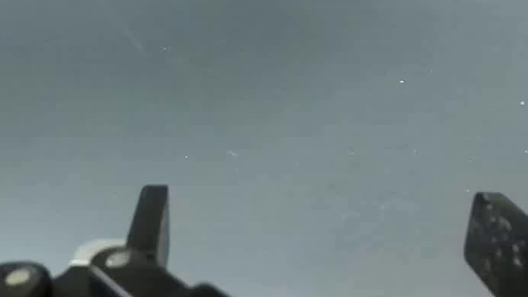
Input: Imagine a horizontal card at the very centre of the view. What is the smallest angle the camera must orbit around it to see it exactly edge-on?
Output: 56°
